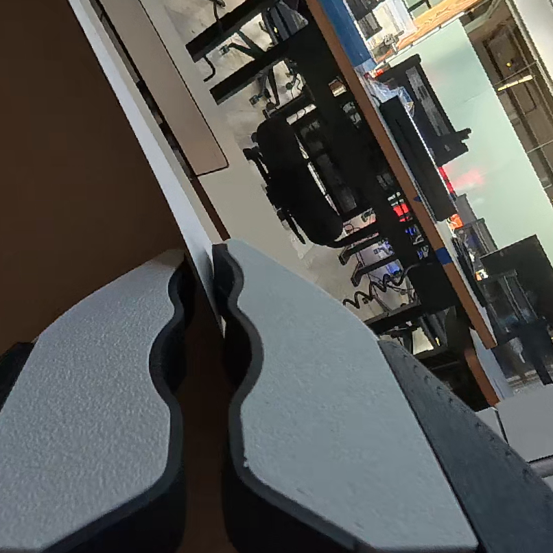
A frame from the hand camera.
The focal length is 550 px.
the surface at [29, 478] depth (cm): 6.7
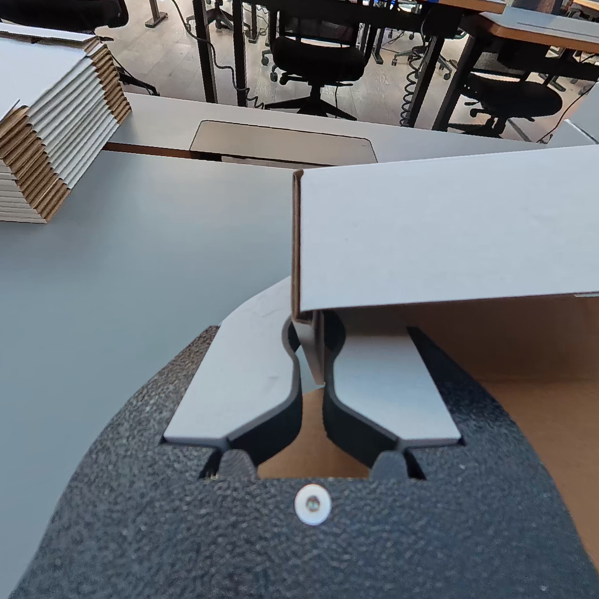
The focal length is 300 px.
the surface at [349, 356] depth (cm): 8.2
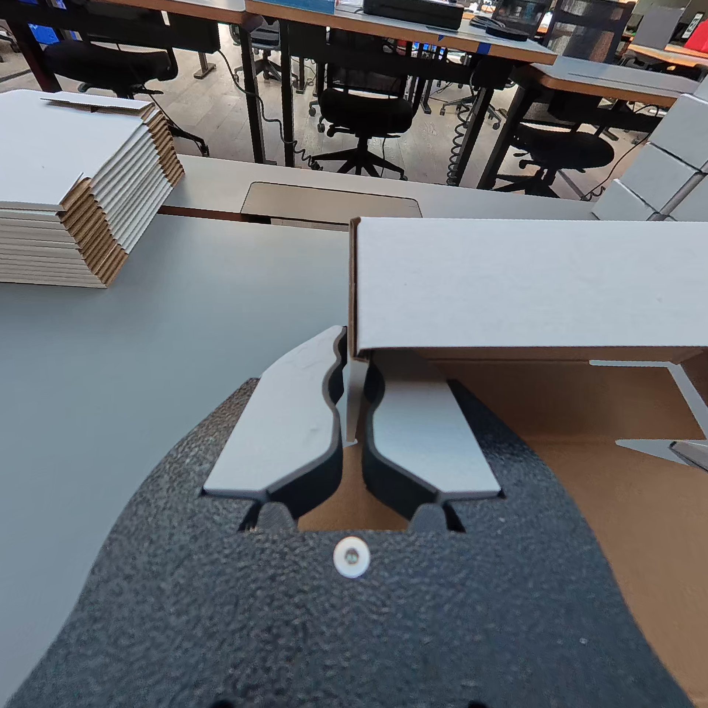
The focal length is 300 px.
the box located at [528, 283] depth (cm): 8.6
